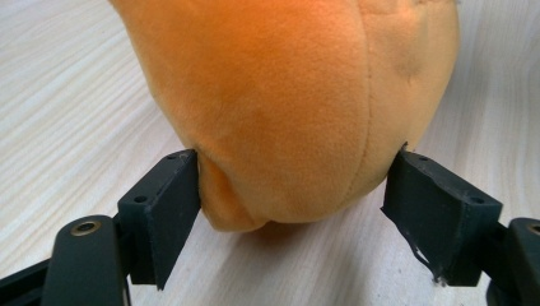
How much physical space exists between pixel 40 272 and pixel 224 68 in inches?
2.34

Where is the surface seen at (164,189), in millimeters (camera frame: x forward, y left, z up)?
(70, 27, -9)

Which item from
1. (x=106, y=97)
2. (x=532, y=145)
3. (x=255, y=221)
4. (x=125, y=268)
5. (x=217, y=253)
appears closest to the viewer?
(x=125, y=268)

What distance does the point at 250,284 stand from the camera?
0.114 m

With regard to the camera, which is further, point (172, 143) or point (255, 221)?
point (172, 143)

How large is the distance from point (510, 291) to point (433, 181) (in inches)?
1.05

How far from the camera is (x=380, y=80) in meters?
0.068

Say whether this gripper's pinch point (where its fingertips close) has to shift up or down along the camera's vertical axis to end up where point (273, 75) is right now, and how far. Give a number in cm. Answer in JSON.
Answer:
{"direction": "up", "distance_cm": 2.6}

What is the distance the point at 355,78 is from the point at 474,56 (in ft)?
0.647

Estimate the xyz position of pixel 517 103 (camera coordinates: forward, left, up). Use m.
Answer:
(0.174, -0.157, 0.031)

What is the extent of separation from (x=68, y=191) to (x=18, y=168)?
0.120 feet

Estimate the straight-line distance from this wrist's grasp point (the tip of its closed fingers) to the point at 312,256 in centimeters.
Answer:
3.9

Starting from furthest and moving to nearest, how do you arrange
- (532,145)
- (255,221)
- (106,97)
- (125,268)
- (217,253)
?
(106,97) > (532,145) > (217,253) > (255,221) > (125,268)

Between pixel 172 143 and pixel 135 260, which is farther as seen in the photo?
pixel 172 143

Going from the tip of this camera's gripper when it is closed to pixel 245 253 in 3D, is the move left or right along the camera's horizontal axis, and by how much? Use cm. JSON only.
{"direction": "left", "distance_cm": 2.1}

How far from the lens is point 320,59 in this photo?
64 mm

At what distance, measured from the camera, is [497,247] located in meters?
0.061

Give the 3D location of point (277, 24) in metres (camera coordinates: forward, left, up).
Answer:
(0.063, -0.002, 0.030)

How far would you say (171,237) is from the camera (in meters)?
0.073

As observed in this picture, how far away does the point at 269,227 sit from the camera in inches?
5.06

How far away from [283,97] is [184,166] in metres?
0.037

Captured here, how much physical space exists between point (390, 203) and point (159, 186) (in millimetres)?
72

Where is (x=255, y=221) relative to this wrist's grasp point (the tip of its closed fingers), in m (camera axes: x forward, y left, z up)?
(-0.022, 0.014, -0.015)

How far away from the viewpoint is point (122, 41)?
22.3 cm

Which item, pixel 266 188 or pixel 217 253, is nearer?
pixel 266 188

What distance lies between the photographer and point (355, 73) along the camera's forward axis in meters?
0.066

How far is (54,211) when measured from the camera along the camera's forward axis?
13.5 cm
